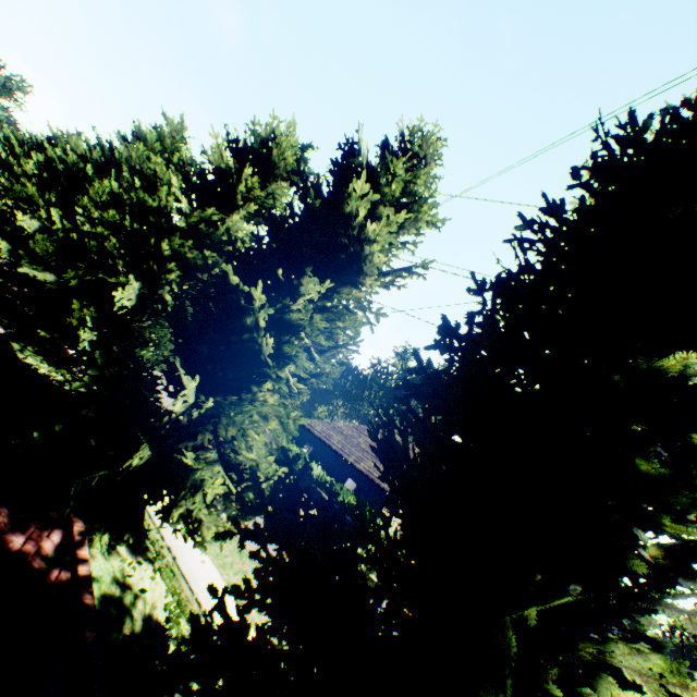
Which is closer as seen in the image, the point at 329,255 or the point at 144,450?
the point at 144,450

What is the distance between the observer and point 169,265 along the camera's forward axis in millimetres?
9922

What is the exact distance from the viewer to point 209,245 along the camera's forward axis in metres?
10.6

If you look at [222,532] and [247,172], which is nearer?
[222,532]

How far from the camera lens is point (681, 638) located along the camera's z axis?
177 feet

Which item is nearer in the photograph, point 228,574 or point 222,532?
point 222,532

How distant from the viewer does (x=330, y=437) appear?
29094 mm

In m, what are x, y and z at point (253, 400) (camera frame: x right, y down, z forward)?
(-1.80, 0.98, 6.60)

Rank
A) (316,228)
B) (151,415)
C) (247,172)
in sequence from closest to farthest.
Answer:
1. (151,415)
2. (316,228)
3. (247,172)

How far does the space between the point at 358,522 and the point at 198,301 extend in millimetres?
5430

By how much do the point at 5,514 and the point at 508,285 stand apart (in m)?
7.58

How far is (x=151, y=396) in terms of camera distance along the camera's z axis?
5.61 meters

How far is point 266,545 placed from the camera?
3.42 meters

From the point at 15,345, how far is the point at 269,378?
20.7 feet

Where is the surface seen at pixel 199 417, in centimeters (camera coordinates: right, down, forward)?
(-247, 115, 579)

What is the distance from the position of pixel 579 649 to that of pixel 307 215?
24.9ft

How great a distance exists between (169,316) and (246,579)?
4.96 meters

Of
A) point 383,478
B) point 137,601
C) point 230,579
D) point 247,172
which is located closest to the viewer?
point 383,478

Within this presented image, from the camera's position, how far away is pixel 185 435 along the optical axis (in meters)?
6.15

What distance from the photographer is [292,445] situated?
26.6 meters

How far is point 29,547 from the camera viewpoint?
4.38 m

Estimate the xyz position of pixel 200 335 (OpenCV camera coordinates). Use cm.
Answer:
(-282, -24, 665)

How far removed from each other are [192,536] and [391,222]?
6.99 meters
